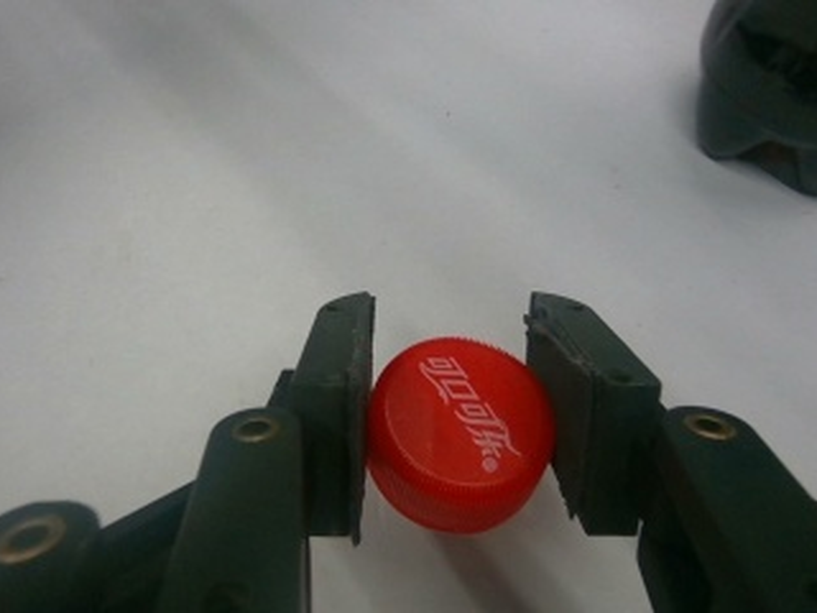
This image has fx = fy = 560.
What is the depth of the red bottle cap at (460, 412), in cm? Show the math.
Real size ≈ 2.9 cm
Endpoints: (460, 338), (460, 532)
Apparent size = 532 − 338 = 194 px
Depth = focal length × real size / apparent size = 560 × 2.9 / 194 = 8.4 cm
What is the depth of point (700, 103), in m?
0.15
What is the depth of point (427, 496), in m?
0.08
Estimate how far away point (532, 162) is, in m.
0.15
